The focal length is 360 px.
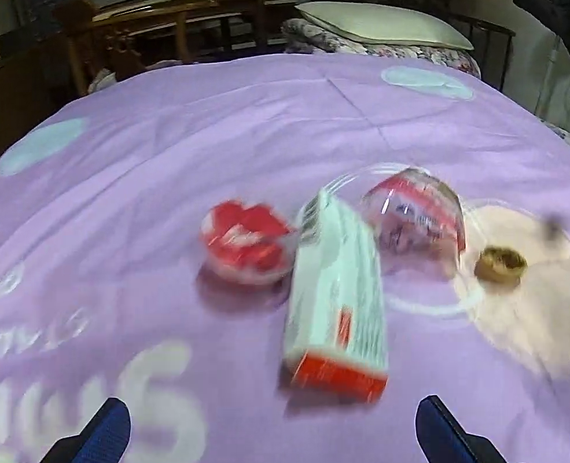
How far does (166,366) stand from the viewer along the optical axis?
164mm

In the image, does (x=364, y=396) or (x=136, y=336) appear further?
(x=136, y=336)

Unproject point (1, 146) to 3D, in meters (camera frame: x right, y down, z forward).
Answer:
(-0.643, -0.236, 0.617)

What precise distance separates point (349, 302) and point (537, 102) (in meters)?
1.79

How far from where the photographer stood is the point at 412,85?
49.4 centimetres

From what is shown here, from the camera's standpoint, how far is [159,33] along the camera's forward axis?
1.64 metres

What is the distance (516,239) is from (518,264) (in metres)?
0.05

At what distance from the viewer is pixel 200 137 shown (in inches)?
13.76

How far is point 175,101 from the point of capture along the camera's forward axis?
46.2 centimetres

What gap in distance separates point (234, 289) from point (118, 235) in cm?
10.8

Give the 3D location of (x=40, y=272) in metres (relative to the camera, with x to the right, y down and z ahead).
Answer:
(-0.179, 0.022, 0.216)

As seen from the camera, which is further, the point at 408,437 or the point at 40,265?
the point at 40,265

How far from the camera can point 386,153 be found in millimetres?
320

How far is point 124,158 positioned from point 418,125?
0.32 meters

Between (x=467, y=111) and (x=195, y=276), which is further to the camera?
(x=467, y=111)

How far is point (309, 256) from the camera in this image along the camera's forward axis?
177 mm

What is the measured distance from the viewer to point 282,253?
0.19 metres

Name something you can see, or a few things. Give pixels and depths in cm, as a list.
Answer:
- crumpled red wrapper (243, 242): 18.6 cm
- pillow (382, 25): 116.4 cm
- small brown cap (497, 265): 19.7 cm
- purple bedspread (133, 208): 26.7 cm
